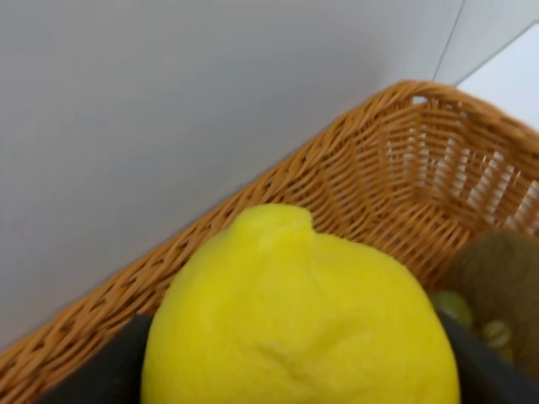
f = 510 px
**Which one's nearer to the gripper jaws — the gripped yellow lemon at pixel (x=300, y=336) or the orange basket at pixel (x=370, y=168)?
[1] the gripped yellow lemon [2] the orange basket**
[1]

